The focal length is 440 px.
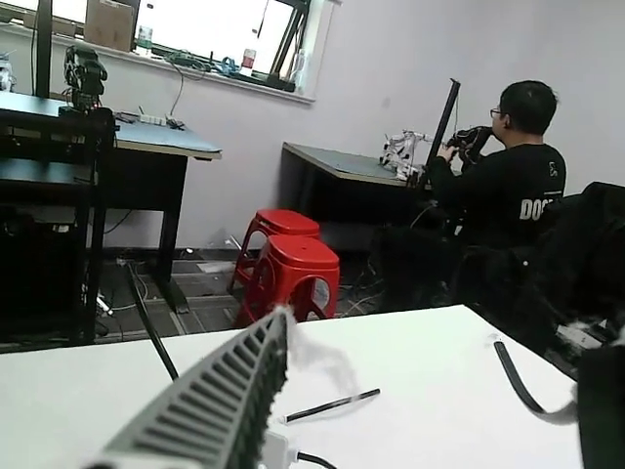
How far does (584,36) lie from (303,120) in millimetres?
1180

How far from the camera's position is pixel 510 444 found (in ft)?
1.316

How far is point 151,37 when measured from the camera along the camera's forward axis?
1372 millimetres

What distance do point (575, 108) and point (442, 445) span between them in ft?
6.053

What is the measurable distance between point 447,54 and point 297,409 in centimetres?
186.2

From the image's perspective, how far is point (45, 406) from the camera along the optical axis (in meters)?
0.314

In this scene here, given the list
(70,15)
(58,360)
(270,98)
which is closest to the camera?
(58,360)

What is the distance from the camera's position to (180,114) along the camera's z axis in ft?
4.819

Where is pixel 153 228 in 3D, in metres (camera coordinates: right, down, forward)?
(-0.517, -0.003, 1.545)

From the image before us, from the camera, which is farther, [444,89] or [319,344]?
[444,89]

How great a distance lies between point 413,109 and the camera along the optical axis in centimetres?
191.7

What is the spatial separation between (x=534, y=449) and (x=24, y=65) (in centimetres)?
133.1

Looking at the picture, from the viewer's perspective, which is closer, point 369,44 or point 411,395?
point 411,395

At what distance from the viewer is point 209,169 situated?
1.592 m

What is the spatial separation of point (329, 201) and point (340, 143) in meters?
0.263

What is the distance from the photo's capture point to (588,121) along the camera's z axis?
5.748ft

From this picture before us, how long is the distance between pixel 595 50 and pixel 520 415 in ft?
5.961

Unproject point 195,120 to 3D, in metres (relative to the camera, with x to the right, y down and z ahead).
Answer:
(-0.361, -0.366, 1.501)

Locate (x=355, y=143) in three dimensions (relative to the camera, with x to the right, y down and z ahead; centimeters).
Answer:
(22.3, -35.8, 184.7)

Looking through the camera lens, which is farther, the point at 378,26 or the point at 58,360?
the point at 378,26

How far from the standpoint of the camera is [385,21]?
5.528ft

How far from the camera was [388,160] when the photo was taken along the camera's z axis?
167.7cm

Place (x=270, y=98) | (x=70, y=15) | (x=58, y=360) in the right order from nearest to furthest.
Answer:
(x=58, y=360), (x=70, y=15), (x=270, y=98)
